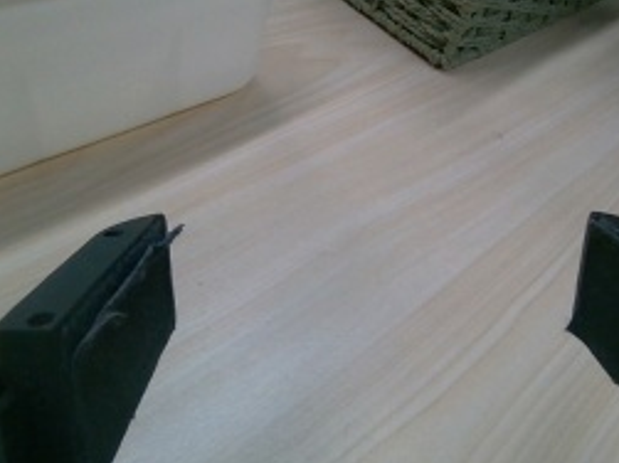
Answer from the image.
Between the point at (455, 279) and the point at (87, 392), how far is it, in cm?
distance from the point at (87, 392) to the point at (455, 279) is roughly 17 centimetres
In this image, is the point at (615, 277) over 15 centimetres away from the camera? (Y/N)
N
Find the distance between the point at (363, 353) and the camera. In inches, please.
The range from the camera to the point at (363, 353) is 7 inches.
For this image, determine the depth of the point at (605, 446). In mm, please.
From the viewpoint of this photo, the point at (605, 446) is 179 millimetres away.
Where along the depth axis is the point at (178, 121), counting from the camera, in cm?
The point at (178, 121) appears at a camera distance of 23 centimetres.
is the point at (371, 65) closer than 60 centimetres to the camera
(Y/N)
Y
